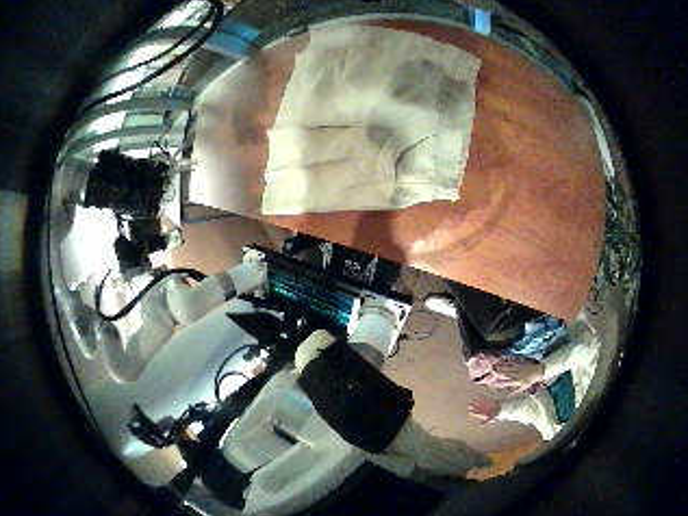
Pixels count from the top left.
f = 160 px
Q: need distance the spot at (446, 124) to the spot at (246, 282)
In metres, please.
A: Around 0.632 metres, point to point.
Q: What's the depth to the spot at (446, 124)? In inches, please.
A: Its depth is about 6.9 inches.
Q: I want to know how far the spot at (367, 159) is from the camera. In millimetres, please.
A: 253 millimetres or so.
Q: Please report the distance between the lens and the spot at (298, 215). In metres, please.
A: Approximately 0.364 metres.
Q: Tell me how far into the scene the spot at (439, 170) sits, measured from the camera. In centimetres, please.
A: 20.8 centimetres or so.
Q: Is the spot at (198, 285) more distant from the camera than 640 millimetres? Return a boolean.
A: false
